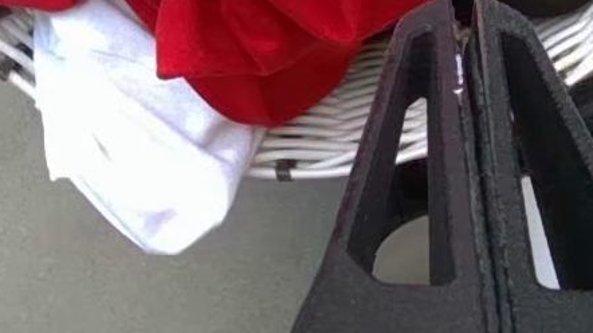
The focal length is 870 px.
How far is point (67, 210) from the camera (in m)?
0.700
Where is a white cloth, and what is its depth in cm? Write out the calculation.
Position in the image: (146, 149)
Endpoints: (33, 38), (224, 217)
Apparent span = √((224 - 33)² + (217 - 38)²) = 262 px
Actual span ≈ 10.1 cm
Depth = focal length · actual span / apparent span = 870 · 10.1 / 262 = 33.5 cm
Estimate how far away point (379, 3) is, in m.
0.269
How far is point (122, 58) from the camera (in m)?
0.323
